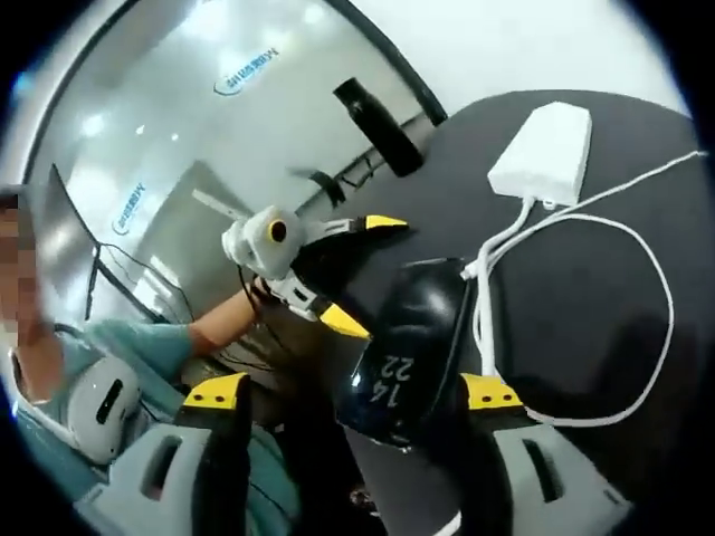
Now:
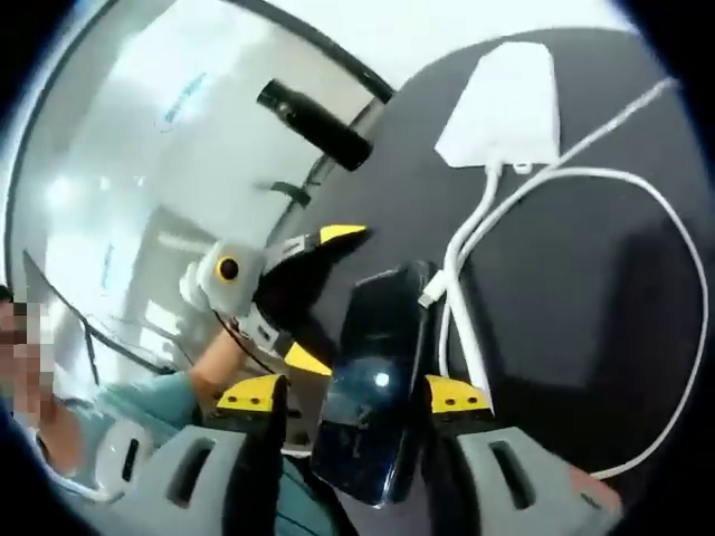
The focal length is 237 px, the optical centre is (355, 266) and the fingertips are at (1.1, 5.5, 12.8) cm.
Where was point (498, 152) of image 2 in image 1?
[533, 189]
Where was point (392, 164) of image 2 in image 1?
[442, 179]
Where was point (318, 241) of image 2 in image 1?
[364, 226]
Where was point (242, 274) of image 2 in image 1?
[288, 239]
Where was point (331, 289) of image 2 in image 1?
[369, 269]
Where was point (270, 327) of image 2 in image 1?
[308, 290]
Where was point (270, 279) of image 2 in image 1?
[309, 251]
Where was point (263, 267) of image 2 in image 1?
[304, 239]
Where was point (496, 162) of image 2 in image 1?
[530, 196]
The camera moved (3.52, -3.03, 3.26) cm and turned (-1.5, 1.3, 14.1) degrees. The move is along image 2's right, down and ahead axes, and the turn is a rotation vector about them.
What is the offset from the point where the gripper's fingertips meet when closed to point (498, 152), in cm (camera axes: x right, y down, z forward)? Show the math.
Same point in image 1: (533, 189)
Lens distortion: too large to triangulate
Depth by eye ≈ 13.3 cm
Right of the camera ≈ 10.3 cm
Down from the camera ≈ -8.2 cm
Offset = (right, down, depth) − fingertips = (10.3, -8.2, 13.3) − (1.1, 5.5, 12.8) = (9.2, -13.7, 0.5) cm
Between the fingers? no
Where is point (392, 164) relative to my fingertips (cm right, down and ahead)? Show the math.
Same point in image 1: (442, 179)
Lens distortion: too large to triangulate
Depth by eye ≈ 28.5 cm
Right of the camera ≈ 4.8 cm
Down from the camera ≈ -13.3 cm
Offset = (right, down, depth) − fingertips = (4.8, -13.3, 28.5) − (1.1, 5.5, 12.8) = (3.7, -18.8, 15.7) cm
Between the fingers? no
